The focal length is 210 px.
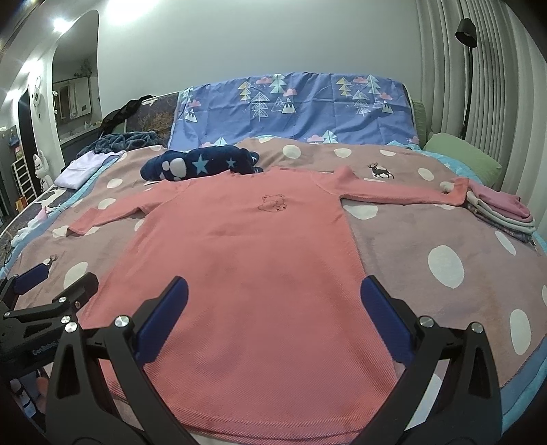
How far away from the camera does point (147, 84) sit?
1181 millimetres

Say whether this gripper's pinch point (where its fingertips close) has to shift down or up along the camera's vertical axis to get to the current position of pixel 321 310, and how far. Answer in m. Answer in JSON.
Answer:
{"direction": "down", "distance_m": 0.063}

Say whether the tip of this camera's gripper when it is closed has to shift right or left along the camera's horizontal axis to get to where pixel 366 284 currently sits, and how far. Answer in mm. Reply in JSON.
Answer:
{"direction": "right", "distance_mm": 51}

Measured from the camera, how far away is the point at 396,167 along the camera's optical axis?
0.656 m

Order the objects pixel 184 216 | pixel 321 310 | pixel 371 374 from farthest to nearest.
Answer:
pixel 184 216 → pixel 321 310 → pixel 371 374

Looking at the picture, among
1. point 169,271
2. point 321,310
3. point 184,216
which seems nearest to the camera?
point 321,310

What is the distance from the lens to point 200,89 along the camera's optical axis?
1110mm

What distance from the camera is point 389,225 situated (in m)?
0.307

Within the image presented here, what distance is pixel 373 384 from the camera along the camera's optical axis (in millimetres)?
130

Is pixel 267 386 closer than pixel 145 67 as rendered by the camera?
Yes

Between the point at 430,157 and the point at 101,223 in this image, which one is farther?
the point at 430,157

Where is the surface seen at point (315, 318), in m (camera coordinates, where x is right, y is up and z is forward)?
(0.043, -0.105, 0.200)

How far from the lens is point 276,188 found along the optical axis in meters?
0.442

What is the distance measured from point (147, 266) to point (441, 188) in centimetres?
77.2

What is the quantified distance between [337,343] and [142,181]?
75.6cm

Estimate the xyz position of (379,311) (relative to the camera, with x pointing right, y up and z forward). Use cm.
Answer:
(5.2, -4.6, 8.6)

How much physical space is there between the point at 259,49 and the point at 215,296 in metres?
1.453

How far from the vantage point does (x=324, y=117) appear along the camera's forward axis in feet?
3.512

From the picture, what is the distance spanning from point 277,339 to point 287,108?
1.157m

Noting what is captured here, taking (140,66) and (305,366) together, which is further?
(140,66)

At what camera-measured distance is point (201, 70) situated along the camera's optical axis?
113.3 centimetres

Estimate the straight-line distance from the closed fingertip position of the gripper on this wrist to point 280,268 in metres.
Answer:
0.134

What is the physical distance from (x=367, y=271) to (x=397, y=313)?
18.0cm

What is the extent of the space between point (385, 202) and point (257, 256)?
0.849ft

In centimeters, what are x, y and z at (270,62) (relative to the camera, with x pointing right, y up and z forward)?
(-2.1, 100.1, 110.1)

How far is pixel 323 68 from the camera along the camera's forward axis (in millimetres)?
1102

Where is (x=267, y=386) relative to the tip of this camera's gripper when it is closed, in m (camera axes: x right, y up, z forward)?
(-0.007, -0.111, 0.012)
